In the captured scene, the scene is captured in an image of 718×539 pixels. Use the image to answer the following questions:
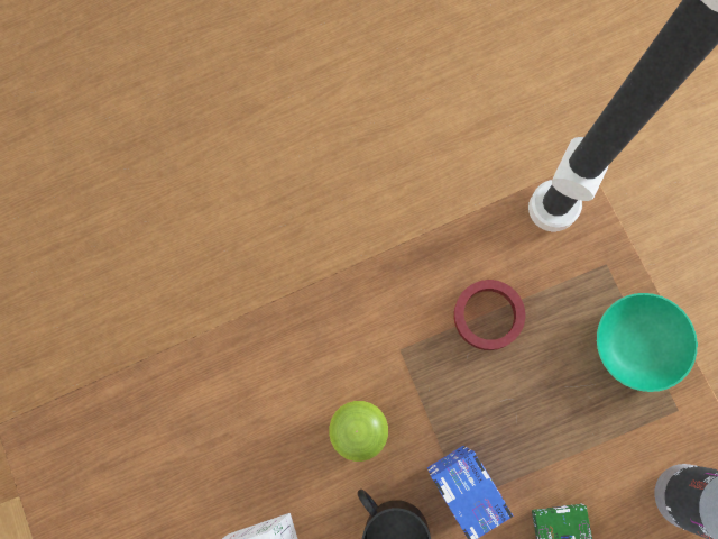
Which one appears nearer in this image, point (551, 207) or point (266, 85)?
point (551, 207)

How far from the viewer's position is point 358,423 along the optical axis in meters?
0.979

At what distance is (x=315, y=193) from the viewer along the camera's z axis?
2.063 metres

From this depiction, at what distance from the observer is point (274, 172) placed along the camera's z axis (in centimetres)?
208.3

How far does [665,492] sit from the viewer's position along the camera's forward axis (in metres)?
0.970

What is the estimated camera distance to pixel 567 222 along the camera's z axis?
3.477ft

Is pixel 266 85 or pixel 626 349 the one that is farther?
pixel 266 85

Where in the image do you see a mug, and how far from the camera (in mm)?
(393, 520), 1021 mm

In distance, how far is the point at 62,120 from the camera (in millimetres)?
2154

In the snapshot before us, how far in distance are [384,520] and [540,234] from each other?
483mm

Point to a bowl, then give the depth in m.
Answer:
[646, 341], 1.048 m

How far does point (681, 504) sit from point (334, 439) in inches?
17.96

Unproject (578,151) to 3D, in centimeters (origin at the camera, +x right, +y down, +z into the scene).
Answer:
(26.3, -14.2, 85.7)

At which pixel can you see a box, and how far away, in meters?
(469, 492), 0.872 meters

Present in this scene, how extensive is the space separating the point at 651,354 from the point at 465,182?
1.073m

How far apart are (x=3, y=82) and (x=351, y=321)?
5.493 feet

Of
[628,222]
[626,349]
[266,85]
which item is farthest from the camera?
[266,85]

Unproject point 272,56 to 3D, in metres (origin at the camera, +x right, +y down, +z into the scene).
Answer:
(-0.262, -0.640, 2.155)

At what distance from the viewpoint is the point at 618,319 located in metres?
1.052

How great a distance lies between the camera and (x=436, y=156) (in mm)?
2064
